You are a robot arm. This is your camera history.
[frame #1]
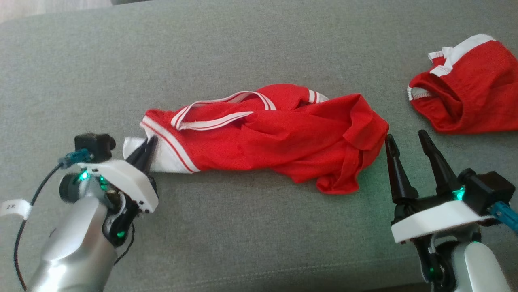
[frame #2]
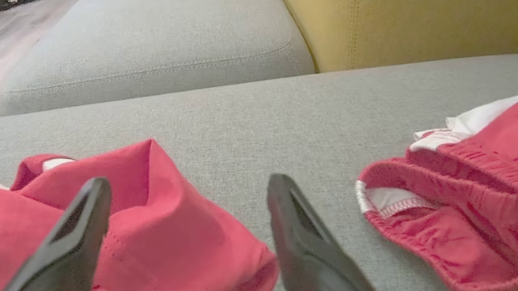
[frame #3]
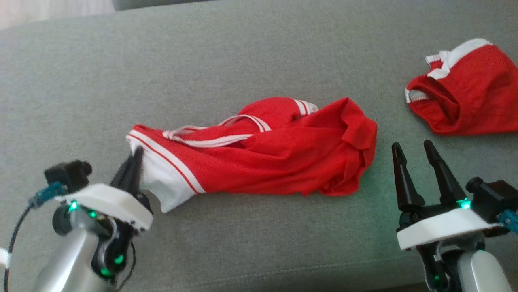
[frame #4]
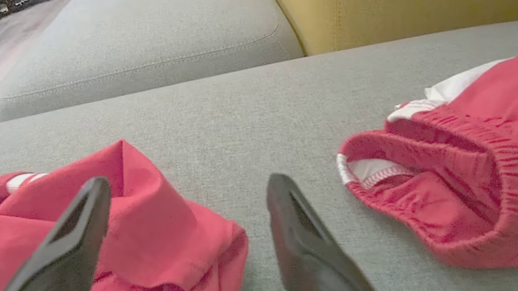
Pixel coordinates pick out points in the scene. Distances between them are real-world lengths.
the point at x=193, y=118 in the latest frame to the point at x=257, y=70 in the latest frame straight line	12.1 cm
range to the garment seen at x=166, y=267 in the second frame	16.0 cm
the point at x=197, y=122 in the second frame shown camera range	36.8 cm
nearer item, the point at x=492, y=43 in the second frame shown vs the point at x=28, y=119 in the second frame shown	the point at x=28, y=119 in the second frame shown
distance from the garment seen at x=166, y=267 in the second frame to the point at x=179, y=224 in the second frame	1.9 cm
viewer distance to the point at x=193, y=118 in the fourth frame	36.3 cm
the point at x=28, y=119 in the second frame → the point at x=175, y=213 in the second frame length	36.3 cm
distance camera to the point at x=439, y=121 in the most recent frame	23.8 cm
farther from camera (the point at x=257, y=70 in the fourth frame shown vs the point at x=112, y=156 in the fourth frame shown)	the point at x=257, y=70 in the fourth frame shown
